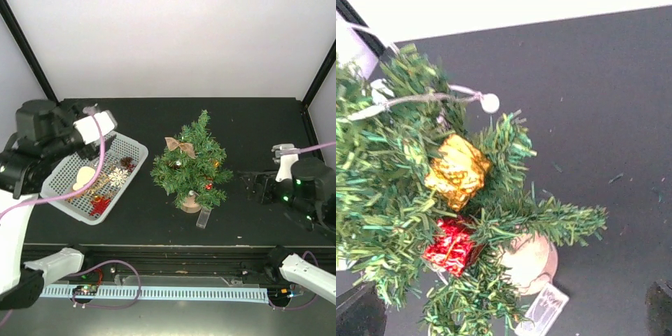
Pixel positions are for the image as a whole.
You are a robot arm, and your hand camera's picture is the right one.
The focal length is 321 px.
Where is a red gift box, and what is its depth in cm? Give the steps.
Pixel: (449, 245)
Edges: (441, 268), (463, 219)
Span in pixels = √((463 - 441)² + (268 - 219)²) = 54 px
Actual span ≈ 4.0 cm
Distance = focal length × actual span / span in pixels = 321 × 4.0 / 54 = 23.8 cm
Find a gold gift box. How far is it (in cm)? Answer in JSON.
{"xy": [458, 171], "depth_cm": 19.6}
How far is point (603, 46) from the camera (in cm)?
60.8
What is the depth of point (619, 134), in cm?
50.4
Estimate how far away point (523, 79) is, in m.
0.646
